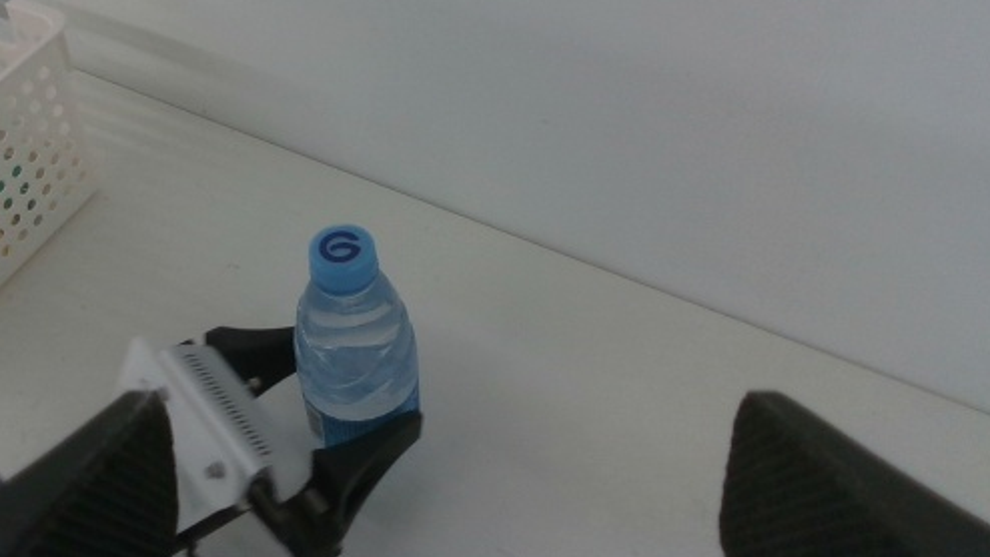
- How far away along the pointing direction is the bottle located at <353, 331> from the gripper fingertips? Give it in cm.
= 28.0
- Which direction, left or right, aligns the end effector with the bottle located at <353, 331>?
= left
